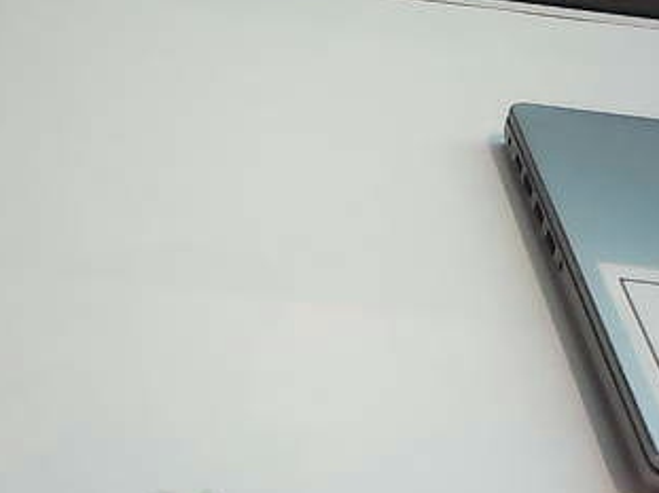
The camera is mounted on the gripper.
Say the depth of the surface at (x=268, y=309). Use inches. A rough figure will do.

The camera is 14 in from the surface at (x=268, y=309).

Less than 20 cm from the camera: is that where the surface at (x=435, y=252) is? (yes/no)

No.

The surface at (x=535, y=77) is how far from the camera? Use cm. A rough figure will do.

I'd estimate 57 cm.

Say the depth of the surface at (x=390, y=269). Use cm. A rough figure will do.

Roughly 39 cm.

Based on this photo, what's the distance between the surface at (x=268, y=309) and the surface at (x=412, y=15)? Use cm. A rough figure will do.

The distance is about 32 cm.

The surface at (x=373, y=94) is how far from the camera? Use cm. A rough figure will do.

Depth: 52 cm.

